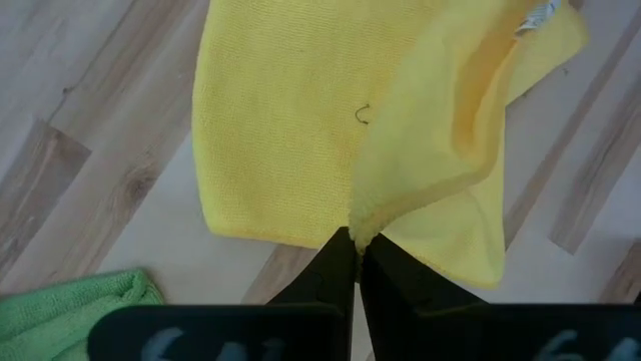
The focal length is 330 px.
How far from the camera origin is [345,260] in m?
0.078

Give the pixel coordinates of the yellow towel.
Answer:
[363,217]

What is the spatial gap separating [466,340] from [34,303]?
0.839ft

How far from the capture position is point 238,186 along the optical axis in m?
0.203

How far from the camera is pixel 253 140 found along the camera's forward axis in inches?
8.10

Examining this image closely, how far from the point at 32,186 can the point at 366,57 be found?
22.7 cm

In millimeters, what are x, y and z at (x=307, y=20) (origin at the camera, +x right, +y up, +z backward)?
(-10, 106, -210)

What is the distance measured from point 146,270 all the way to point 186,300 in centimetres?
3.2

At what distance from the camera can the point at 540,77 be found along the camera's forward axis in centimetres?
21.3

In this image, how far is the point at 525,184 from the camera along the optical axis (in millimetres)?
221

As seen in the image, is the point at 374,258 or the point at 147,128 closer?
the point at 374,258

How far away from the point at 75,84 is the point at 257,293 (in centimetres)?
17.7

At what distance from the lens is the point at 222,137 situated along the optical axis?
0.665 ft

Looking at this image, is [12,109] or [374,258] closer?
[374,258]

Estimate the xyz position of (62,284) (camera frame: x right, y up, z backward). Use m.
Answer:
(-0.162, -0.063, -0.199)

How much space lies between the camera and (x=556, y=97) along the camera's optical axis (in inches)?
8.83

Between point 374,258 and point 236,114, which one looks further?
point 236,114

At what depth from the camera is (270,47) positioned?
0.208 meters
